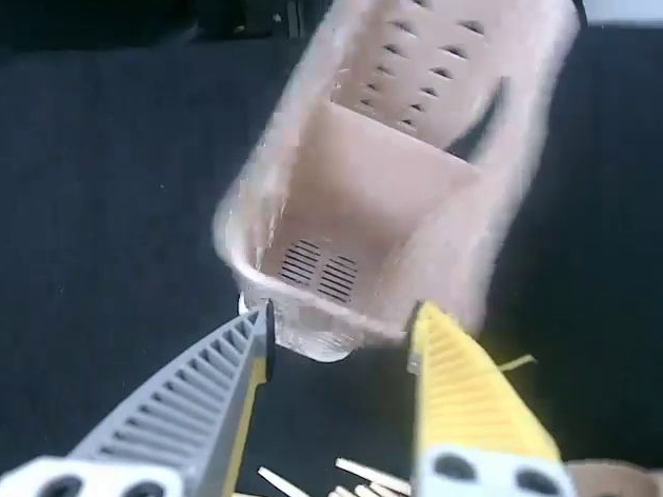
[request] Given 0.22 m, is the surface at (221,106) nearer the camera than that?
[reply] no
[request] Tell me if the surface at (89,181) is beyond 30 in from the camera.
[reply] no
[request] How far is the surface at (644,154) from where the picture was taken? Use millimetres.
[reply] 317 mm
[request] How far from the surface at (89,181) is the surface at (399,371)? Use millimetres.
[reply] 224 mm
